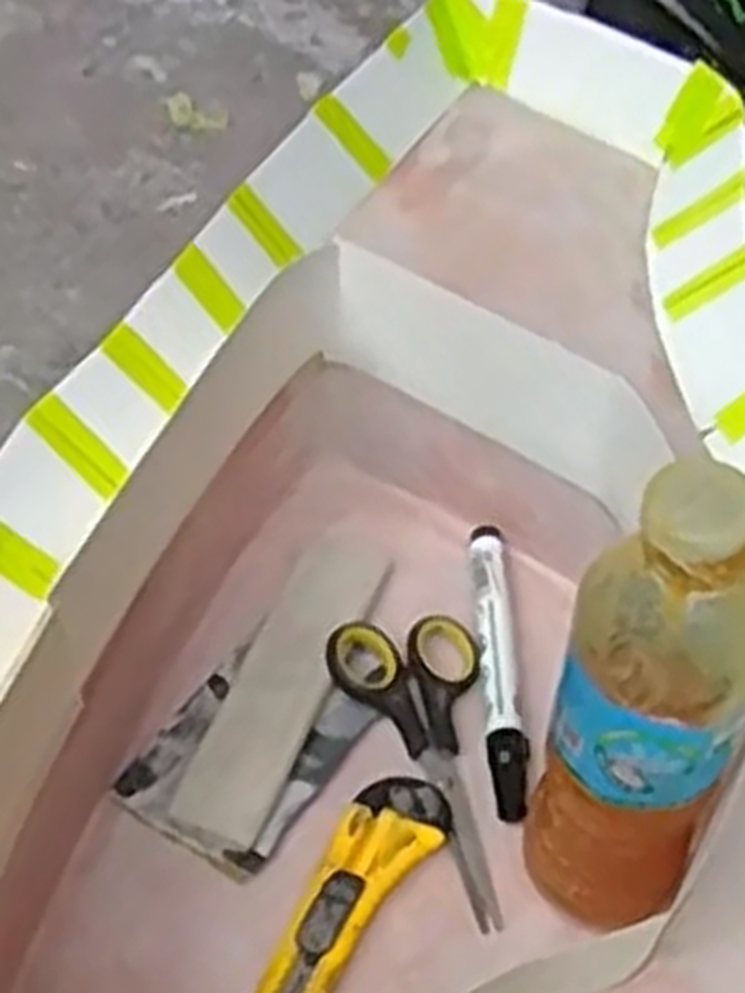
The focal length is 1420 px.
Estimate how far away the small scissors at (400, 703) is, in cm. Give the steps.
Opposite edges: (329, 635), (502, 927)
Actual size across the line of sight: about 13.5 cm
Size in the image = sqrt((502 - 329)^2 + (927 - 635)^2) = 339 px
Distance = focal length * actual size / size in the image = 1420 * 13.5 / 339 = 56.5 cm
